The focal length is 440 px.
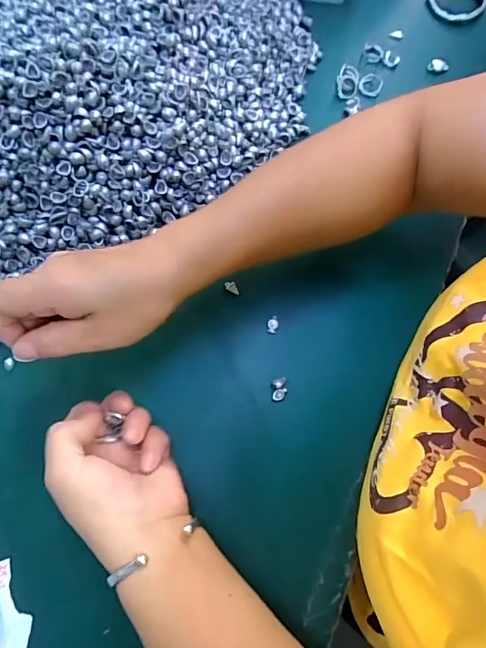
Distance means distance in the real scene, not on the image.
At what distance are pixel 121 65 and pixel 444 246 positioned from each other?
1.010 feet

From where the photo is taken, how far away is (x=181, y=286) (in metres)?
0.272

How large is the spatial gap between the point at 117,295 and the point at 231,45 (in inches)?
11.27

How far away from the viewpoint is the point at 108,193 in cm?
35.7

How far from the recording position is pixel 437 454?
23.2 cm

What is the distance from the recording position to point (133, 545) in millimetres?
235

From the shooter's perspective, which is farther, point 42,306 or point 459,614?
point 42,306

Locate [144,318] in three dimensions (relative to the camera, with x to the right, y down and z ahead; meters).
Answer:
(-0.059, -0.003, 0.264)

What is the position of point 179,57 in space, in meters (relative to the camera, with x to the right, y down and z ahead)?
(-0.057, -0.236, 0.395)

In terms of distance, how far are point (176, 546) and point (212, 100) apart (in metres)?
0.357

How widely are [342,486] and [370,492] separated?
74 millimetres

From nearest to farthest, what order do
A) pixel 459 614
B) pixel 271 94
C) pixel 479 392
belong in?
pixel 459 614, pixel 479 392, pixel 271 94

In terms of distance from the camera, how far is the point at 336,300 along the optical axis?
1.229 ft

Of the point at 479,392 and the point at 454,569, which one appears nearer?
the point at 454,569

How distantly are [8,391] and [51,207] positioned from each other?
149 millimetres

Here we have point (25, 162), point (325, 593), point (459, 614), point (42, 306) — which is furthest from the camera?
point (25, 162)

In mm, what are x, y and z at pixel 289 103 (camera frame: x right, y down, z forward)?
(44, -207, 421)

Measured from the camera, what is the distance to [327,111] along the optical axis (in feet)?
1.405

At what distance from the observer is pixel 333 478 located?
1.077 ft

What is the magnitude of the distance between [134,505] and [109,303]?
0.116 m

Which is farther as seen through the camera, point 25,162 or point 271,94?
point 271,94

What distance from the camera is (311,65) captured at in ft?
1.442

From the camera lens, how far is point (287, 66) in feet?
1.403
